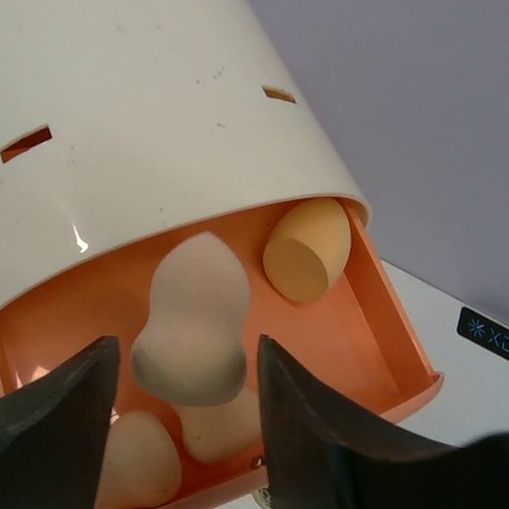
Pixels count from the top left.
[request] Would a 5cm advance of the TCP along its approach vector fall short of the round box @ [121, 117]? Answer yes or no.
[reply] Yes
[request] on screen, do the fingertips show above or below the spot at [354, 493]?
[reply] The fingertips appear above the spot at [354, 493] in the shot.
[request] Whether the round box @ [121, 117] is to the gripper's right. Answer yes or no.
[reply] No
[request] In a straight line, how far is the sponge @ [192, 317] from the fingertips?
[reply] It measures 1.0cm.
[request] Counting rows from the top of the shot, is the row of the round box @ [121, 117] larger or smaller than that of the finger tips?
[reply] The row number is smaller for the round box @ [121, 117].
